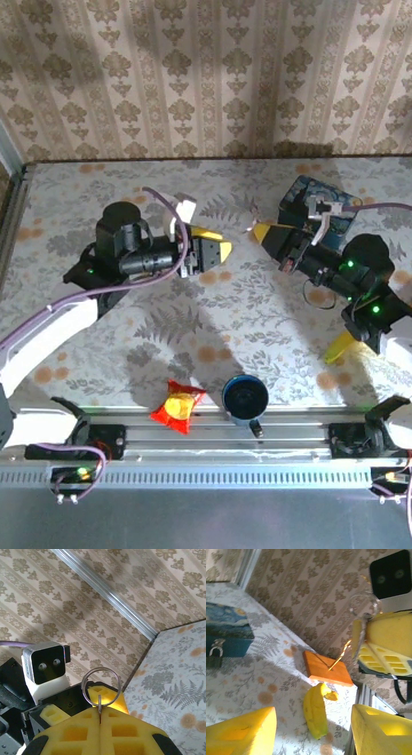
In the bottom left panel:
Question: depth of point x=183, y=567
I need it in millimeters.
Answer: approximately 536 millimeters

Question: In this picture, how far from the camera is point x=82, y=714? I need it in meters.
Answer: approximately 0.080 meters

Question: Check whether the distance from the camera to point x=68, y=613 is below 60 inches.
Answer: yes

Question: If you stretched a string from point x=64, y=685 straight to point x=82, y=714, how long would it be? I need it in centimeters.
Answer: approximately 14.0 centimeters

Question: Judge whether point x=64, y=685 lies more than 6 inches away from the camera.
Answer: yes

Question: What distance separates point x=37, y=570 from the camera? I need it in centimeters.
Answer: approximately 74.5 centimeters

